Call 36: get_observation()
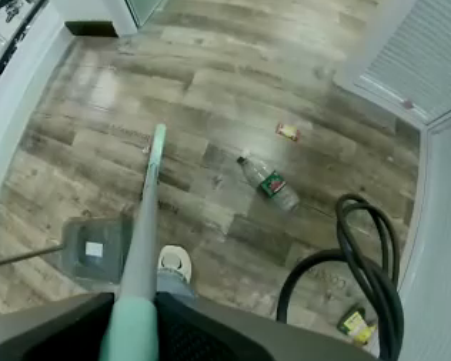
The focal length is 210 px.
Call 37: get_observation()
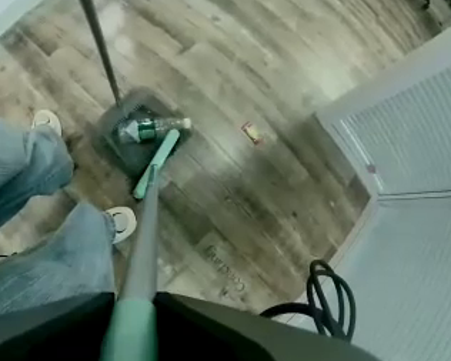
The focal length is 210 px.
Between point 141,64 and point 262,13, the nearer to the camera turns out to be point 141,64.
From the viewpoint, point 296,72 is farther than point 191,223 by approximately 0.232 metres.
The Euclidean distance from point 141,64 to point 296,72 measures 0.679 metres.
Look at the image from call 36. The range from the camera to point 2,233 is 0.647 metres.
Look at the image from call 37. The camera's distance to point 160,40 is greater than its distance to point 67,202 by 0.181 metres.
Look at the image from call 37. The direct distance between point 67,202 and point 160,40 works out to 0.750 metres.
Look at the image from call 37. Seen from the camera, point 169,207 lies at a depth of 0.730 metres.
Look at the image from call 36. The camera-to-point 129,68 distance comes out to 0.863 metres.
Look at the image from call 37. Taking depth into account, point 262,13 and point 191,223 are 1.045 metres apart.
